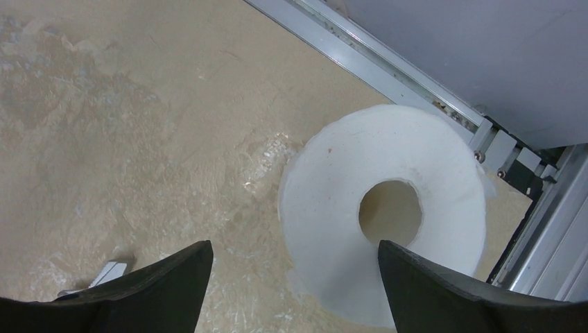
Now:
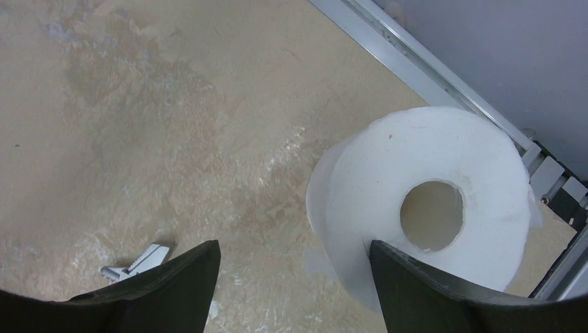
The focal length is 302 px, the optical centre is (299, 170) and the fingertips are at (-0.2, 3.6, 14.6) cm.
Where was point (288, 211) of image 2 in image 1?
[245, 212]
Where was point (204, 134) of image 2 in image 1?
[152, 144]
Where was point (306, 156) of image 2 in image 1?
[258, 156]
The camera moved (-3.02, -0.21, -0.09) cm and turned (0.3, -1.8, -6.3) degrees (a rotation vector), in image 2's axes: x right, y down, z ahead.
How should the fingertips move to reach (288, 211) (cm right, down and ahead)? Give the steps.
Match in image 1: (245, 212)
Lens distortion: small
Corrected for the turn = (245, 212) rotated by (-0.3, 1.8, 6.3) degrees = (250, 208)
Shift in x = 250 - 288 = -38 px
Pixels from centre = 250 - 299 = -49 px
Depth = (focal length · move right - pixels from centre · move ahead) / shift = (302 · (-3.02) - (-49) · (-0.09)) / (-38) = (-912.04 - 4.41) / (-38) = -916.45 / (-38) = 24.1 cm
Right of the camera = (x - centre x) · depth / focal length = (288 - 299) · 24.1 / 302 = -0.9 cm
Down from the camera = (y - centre y) · depth / focal length = (211 - 170) · 24.1 / 302 = 3.3 cm
From the fingertips = (right, down, depth) - fingertips = (-0.9, 3.3, 24.1) - (-0.2, 3.6, 14.6) = (-0.7, -0.3, 9.5) cm
Is that point where the fingertips would close? no
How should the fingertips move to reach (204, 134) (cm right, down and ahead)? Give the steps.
Match in image 1: (152, 144)
Lens distortion: small
Corrected for the turn = (152, 144) rotated by (-0.3, 1.8, 6.3) degrees = (167, 131)
Shift in x = 167 - 204 = -37 px
Pixels from centre = 167 - 299 = -132 px
Depth = (focal length · move right - pixels from centre · move ahead) / shift = (302 · (-3.02) - (-132) · (-0.09)) / (-37) = (-912.04 - 11.88) / (-37) = -923.92 / (-37) = 25.0 cm
Right of the camera = (x - centre x) · depth / focal length = (204 - 299) · 25.0 / 302 = -7.9 cm
Down from the camera = (y - centre y) · depth / focal length = (134 - 170) · 25.0 / 302 = -3.0 cm
From the fingertips = (right, down, depth) - fingertips = (-7.9, -3.0, 25.0) - (-0.2, 3.6, 14.6) = (-7.7, -6.6, 10.4) cm
Is that point where the fingertips would close? no
